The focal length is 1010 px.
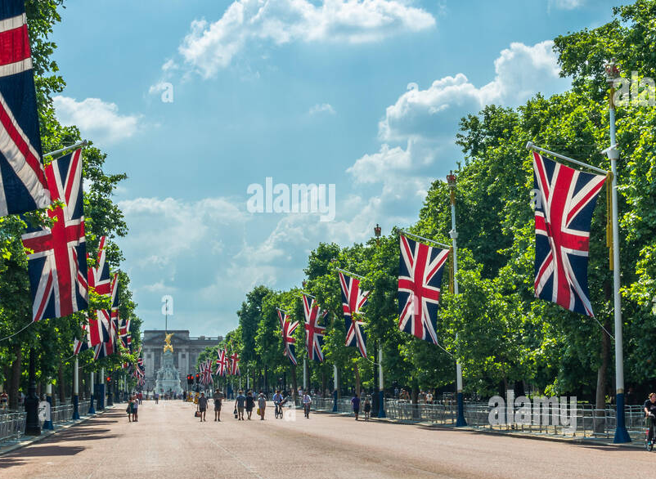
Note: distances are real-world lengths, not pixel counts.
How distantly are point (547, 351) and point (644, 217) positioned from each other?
525 inches

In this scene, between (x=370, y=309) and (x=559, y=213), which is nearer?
(x=559, y=213)

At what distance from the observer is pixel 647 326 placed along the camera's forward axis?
39.2 metres

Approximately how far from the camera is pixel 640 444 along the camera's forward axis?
3635cm

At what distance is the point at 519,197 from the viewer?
57873 millimetres

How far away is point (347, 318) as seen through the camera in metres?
71.2

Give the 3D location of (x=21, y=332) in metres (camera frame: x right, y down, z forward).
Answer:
(-12.52, 3.80, 40.79)

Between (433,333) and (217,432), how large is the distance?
11003 millimetres

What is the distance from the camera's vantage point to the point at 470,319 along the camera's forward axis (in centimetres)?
5231

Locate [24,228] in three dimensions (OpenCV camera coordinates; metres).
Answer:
(-8.84, -0.32, 29.12)

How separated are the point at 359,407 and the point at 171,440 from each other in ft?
124

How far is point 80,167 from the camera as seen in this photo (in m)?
30.5

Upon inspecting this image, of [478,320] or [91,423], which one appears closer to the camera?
[478,320]

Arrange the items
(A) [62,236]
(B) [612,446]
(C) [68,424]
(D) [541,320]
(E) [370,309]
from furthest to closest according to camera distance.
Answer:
(E) [370,309] > (C) [68,424] > (D) [541,320] > (B) [612,446] > (A) [62,236]

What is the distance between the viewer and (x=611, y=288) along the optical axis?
43884 mm

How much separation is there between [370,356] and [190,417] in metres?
16.9

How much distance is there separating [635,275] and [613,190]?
814cm

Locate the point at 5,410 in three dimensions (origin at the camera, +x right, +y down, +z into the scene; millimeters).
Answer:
(-15653, 8316, 48407)

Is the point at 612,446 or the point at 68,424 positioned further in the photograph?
the point at 68,424

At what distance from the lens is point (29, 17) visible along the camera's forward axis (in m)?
26.6

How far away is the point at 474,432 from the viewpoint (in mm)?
48362

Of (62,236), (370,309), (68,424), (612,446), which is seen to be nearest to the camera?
(62,236)

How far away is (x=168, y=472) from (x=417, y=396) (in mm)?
54305
